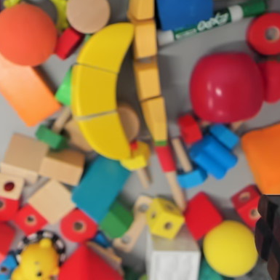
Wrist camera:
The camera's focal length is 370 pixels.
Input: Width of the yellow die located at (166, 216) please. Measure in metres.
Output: 0.046 m
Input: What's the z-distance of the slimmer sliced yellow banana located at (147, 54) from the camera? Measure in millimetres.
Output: 373 mm
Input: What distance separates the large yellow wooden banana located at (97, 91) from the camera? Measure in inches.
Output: 14.0 in
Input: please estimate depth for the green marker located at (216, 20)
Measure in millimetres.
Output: 395 mm
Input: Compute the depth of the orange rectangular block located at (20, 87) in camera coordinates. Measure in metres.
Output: 0.401 m
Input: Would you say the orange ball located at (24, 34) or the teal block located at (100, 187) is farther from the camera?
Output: the teal block
